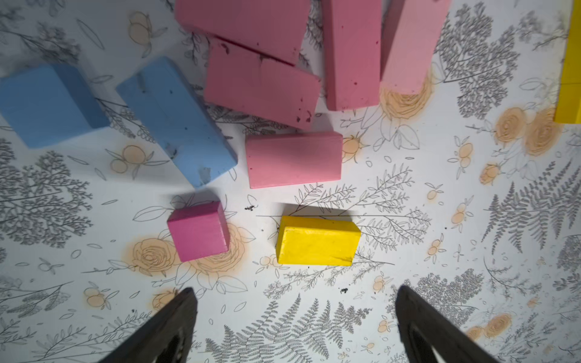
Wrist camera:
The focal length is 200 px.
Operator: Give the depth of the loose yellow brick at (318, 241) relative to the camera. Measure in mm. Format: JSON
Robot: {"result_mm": 148}
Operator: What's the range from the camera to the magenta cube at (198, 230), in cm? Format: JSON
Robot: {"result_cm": 12.7}
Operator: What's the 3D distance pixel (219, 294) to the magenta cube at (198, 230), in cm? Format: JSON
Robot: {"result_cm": 6.7}
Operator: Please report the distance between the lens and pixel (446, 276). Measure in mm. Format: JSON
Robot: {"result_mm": 214}
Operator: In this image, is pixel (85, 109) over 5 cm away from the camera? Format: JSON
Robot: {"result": true}
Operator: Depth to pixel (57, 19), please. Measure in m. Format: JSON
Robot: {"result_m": 0.096}
